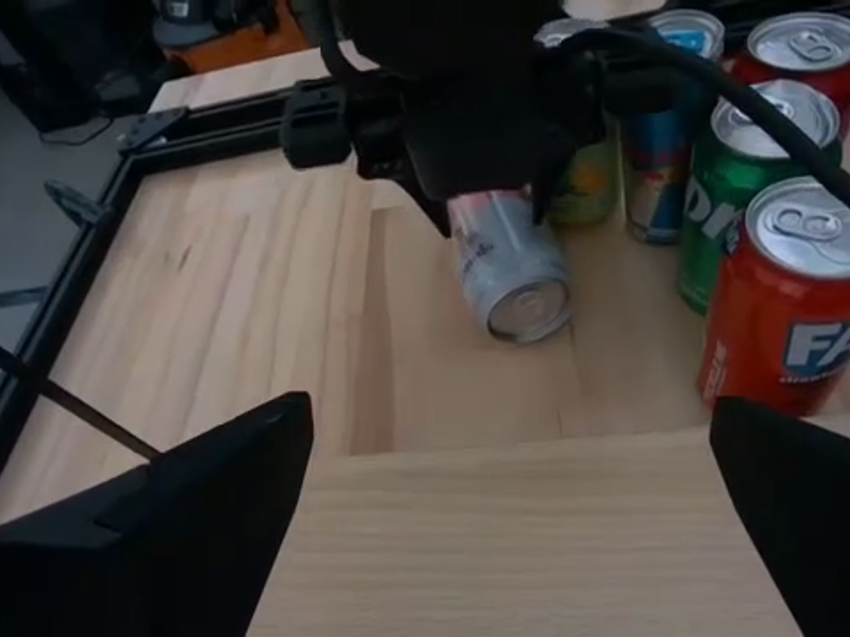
Which word wrongly describes where the blue can at (657,133) is relative to the red can at (810,273), left or right? right
Suppose the blue can at (657,133) gets bumped rightward in the photo. Does that move it toward the centre? no
Is the strip of image to the left of the red can at (810,273) wider than the strip to its right? yes
Suppose both were swapped for identical balls at the same spots. Which ball would appear larger, the blue can at (657,133) or the red can at (810,273)? the red can
Were both items moved onto the same ray from the camera without changing their distances, which would be the occluder, the red can at (810,273) or the blue can at (657,133)? the red can
